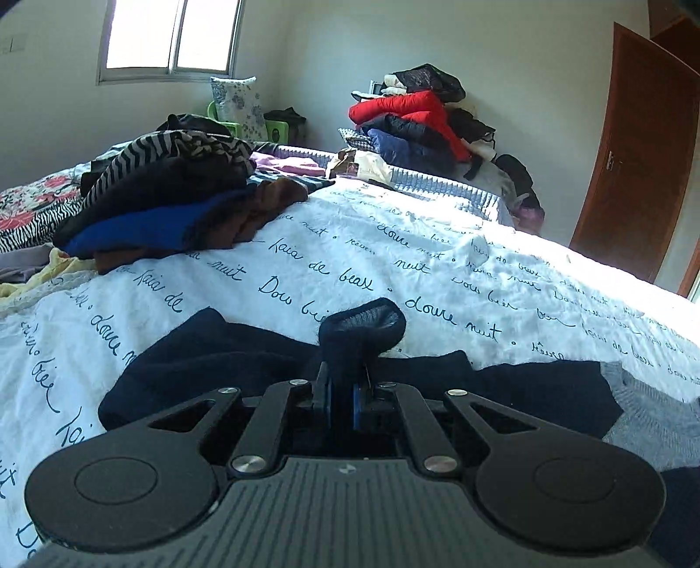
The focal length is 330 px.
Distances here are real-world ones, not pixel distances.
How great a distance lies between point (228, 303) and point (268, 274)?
0.179 feet

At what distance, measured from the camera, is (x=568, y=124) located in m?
1.683

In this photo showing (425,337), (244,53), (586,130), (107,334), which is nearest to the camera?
(107,334)

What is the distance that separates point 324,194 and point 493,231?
0.315m

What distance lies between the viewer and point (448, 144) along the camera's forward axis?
1579 mm

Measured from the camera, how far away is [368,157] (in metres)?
0.870

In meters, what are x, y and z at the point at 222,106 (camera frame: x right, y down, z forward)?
(-0.787, -1.193, 1.737)

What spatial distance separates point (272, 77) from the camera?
228.1cm

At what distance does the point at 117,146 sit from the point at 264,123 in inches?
57.58

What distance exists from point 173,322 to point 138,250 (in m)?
0.141

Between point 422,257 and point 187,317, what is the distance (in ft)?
0.865

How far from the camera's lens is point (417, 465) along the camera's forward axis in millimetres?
61

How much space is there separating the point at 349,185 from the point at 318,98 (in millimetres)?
2173

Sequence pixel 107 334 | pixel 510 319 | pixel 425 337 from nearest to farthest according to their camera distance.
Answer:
pixel 107 334 → pixel 425 337 → pixel 510 319

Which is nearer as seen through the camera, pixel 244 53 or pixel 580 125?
pixel 580 125

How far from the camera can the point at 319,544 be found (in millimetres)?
41

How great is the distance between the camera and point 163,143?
0.318 meters

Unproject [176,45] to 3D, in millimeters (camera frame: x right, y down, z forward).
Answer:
(-1063, -1554, 1392)

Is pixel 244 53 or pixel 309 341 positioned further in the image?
pixel 244 53

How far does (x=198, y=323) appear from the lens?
213 millimetres

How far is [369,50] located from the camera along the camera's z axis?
1.981 m

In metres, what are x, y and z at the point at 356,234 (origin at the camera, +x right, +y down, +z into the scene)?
(0.013, -0.072, 0.401)

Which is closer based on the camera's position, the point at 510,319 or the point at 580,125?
the point at 510,319
